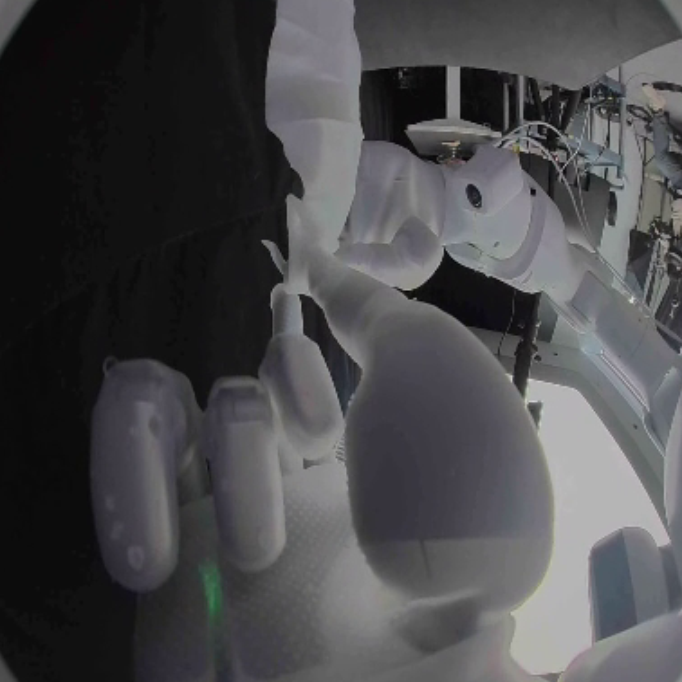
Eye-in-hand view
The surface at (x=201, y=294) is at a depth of 56.8 cm.
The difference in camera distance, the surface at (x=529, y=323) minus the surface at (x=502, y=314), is -187.5 cm.
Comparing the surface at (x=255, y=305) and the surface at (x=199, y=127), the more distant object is the surface at (x=255, y=305).
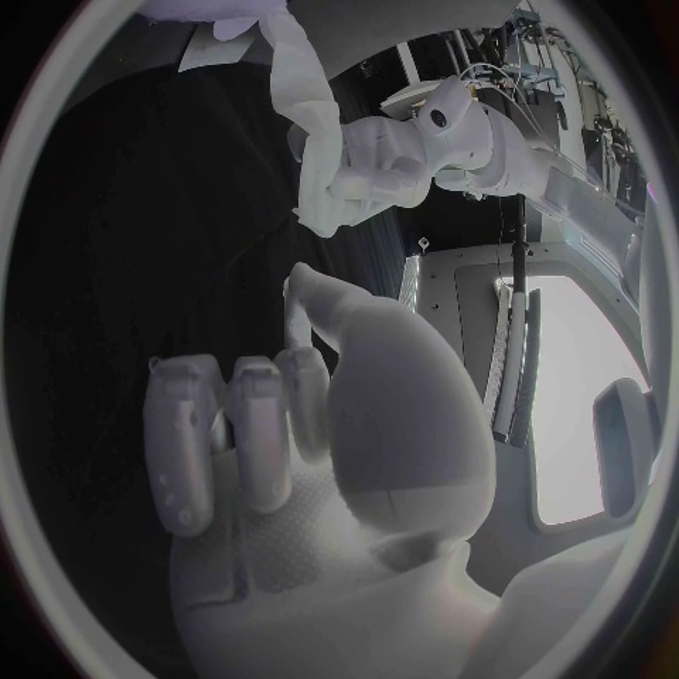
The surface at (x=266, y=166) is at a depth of 61.0 cm.
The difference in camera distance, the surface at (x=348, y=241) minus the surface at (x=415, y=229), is -136.2 cm.
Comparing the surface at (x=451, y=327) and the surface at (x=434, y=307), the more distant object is the surface at (x=434, y=307).
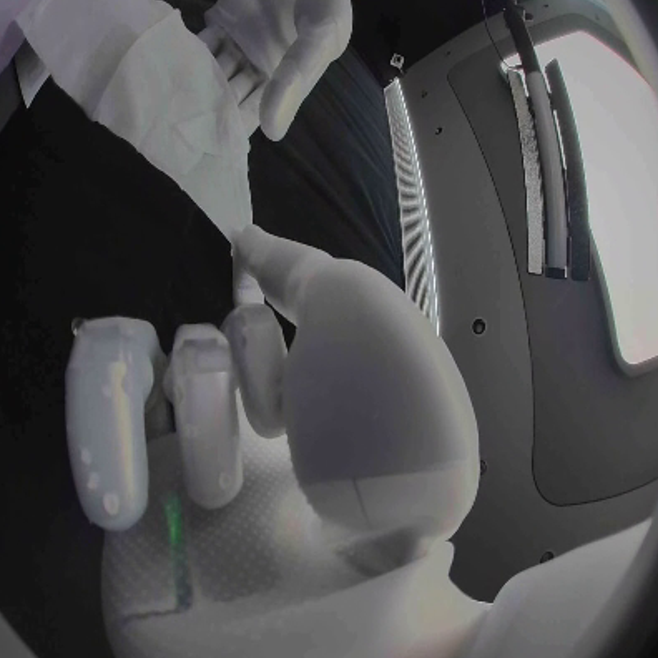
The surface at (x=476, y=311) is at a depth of 121.0 cm.
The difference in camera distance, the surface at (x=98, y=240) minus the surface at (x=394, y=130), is -151.7 cm.
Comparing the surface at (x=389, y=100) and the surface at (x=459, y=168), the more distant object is the surface at (x=389, y=100).
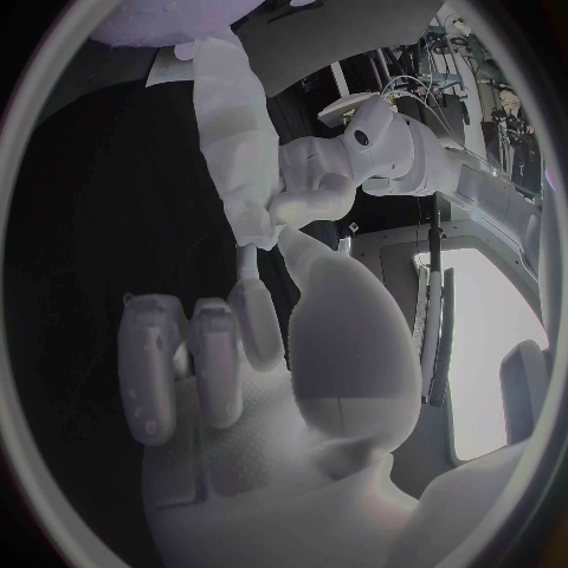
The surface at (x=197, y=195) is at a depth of 54.7 cm.
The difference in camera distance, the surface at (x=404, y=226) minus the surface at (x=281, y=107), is 106.5 cm.
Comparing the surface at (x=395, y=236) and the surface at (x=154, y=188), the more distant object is the surface at (x=395, y=236).
